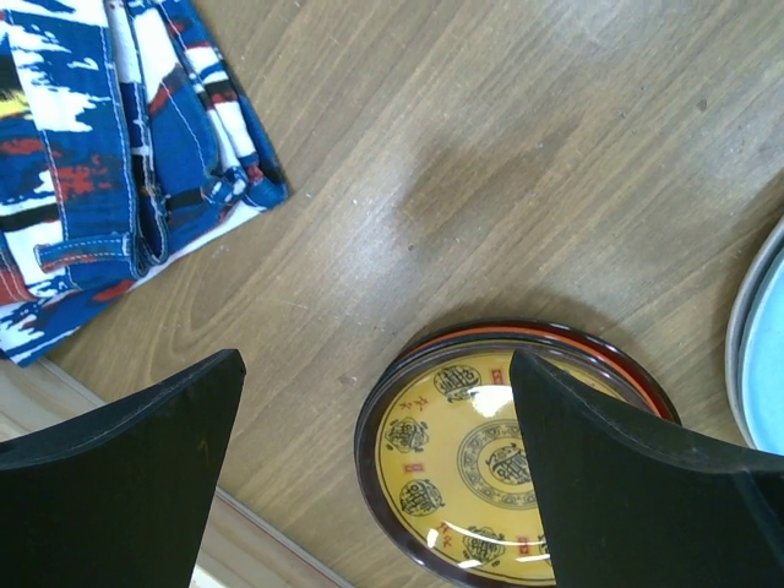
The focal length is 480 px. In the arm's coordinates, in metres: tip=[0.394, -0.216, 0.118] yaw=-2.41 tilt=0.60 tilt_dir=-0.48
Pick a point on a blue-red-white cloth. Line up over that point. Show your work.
Blue-red-white cloth: at (137, 156)
Going straight down, the gripper lands at: (430, 275)
Offset right in the image ≈ -0.147 m
Offset up in the image ≈ 0.059 m
Image right, in the arm's axes = (cos(yaw), sin(yaw)) = (cos(-2.41), sin(-2.41)) = (-0.744, -0.668)
Image up, in the arm's axes = (-sin(yaw), cos(yaw)) = (0.668, -0.744)
Move = offset right * image right + offset up * image up = -0.147 * (-0.744, -0.668) + 0.059 * (0.668, -0.744) = (0.149, 0.054) m
Target = tip + move = (0.394, -0.216) + (0.149, 0.054) = (0.543, -0.162) m
Distance to move = sqrt(0.149^2 + 0.054^2) = 0.158 m
Lined up before the move (within 0.02 m)? 0.158 >= 0.02, so no
